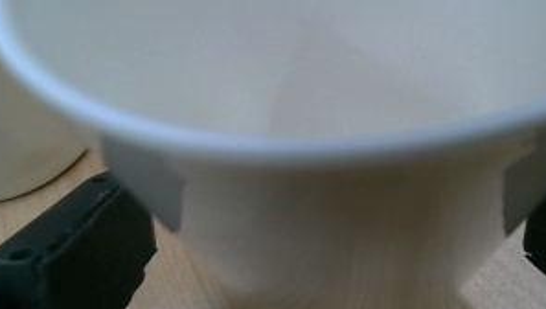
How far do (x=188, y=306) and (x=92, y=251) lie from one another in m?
0.060

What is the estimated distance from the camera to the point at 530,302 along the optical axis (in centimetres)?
10.7

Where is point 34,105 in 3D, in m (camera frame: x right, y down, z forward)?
(-0.078, -0.016, 0.136)

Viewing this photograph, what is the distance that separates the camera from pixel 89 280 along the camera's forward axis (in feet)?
0.223

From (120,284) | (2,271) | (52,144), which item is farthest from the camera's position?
(52,144)

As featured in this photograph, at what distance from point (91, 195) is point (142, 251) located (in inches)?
0.68

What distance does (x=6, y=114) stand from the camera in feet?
0.430

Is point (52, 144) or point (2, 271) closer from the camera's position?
point (2, 271)

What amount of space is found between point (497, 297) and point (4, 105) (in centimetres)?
15.8

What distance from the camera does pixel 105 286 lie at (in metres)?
0.073

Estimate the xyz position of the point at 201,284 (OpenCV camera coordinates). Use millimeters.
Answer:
(-22, 39, 125)

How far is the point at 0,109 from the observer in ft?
0.424

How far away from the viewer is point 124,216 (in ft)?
0.255

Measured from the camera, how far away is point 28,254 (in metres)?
0.060

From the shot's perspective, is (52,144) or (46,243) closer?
(46,243)

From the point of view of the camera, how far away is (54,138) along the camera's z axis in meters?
0.148

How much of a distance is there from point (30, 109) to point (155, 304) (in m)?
0.075
